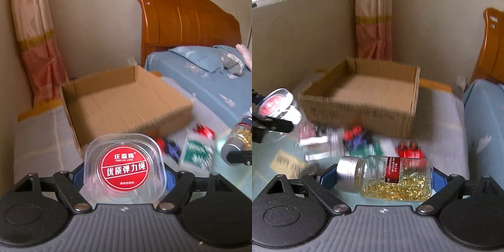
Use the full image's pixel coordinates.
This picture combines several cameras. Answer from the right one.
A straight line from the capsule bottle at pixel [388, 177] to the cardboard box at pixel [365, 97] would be 314 mm long.
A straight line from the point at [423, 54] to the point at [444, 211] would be 1225 mm long.
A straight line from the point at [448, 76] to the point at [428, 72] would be 183 mm long.
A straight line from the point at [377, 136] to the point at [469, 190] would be 243 mm long.
